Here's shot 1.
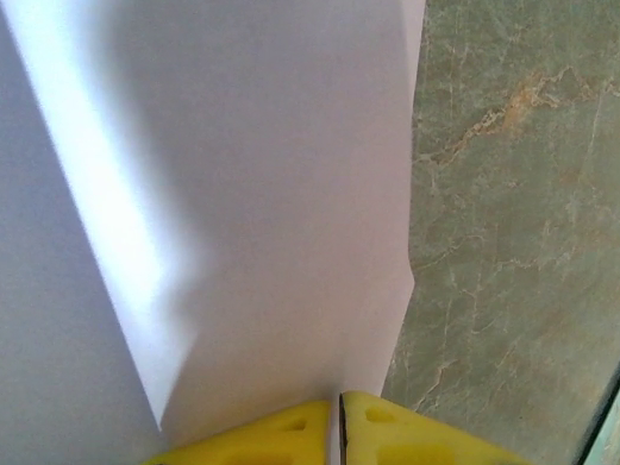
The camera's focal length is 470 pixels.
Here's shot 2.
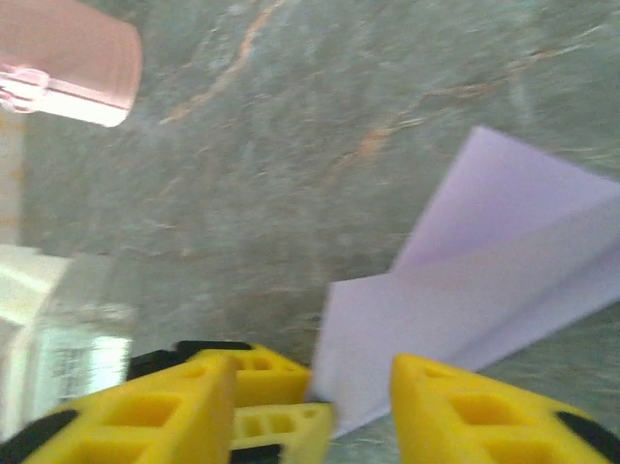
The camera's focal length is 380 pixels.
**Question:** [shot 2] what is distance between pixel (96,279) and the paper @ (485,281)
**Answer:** 0.135 m

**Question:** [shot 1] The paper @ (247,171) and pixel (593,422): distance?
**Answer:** 0.333 m

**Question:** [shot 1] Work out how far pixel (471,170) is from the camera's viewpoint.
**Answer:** 0.110 m

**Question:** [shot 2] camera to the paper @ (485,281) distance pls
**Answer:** 0.142 m

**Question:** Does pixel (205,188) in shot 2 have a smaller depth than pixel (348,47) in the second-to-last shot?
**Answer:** No

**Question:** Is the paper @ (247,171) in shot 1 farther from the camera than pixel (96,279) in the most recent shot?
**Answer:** No

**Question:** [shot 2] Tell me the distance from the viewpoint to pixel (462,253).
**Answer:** 0.147 m

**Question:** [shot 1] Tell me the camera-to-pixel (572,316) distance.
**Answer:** 0.200 m

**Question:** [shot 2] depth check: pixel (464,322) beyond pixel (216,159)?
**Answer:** No

